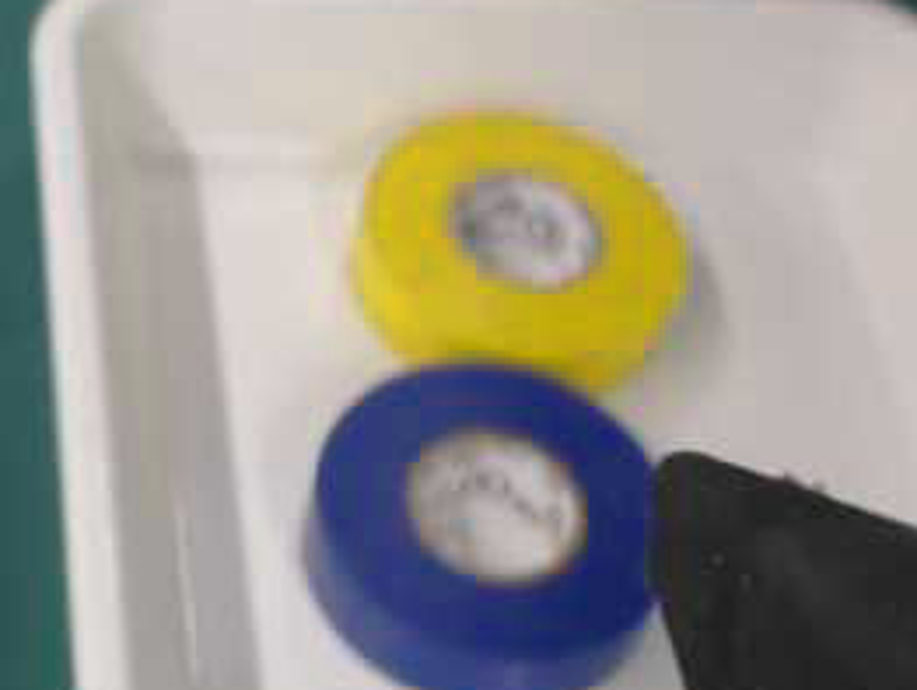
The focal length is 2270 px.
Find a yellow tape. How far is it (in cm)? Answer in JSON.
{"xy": [512, 246], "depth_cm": 51.2}
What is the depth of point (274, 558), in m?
0.452
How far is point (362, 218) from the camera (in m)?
0.489
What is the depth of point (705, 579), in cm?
13.8
